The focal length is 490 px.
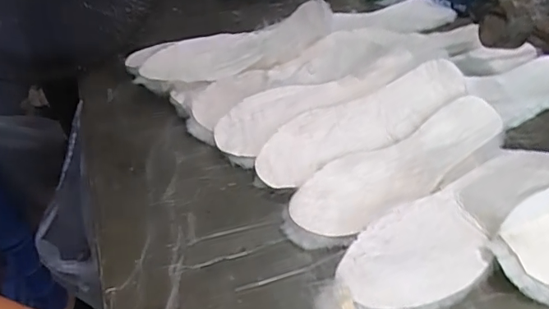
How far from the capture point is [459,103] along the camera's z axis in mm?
563

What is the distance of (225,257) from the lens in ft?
1.483

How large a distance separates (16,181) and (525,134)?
2.997 ft

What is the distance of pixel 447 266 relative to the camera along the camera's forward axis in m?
0.422

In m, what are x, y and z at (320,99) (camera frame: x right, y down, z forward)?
(0.054, -0.064, 0.573)

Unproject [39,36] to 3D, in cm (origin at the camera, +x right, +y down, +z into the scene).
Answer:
(-36.9, -18.6, 77.2)

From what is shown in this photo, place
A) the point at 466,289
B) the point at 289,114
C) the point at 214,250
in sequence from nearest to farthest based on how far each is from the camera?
1. the point at 466,289
2. the point at 214,250
3. the point at 289,114

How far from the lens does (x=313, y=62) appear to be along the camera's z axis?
63.3cm

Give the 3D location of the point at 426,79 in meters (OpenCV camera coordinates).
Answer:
(0.179, -0.089, 0.579)

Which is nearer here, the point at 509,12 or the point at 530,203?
the point at 530,203

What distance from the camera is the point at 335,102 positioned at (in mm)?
572

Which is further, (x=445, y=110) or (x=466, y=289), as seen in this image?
(x=445, y=110)

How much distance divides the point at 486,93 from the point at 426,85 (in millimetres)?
82

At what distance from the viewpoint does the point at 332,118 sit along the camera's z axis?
21.84 inches

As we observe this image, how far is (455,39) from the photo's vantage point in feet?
2.402

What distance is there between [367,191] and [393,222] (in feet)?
0.164

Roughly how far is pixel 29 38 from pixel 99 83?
0.196 metres

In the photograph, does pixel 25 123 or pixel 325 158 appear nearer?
pixel 325 158

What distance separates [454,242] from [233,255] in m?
0.200

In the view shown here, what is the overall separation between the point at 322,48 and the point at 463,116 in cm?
20.7

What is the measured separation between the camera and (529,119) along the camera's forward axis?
0.594m

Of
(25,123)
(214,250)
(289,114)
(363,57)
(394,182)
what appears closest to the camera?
(214,250)

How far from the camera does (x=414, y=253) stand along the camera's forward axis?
43.2cm
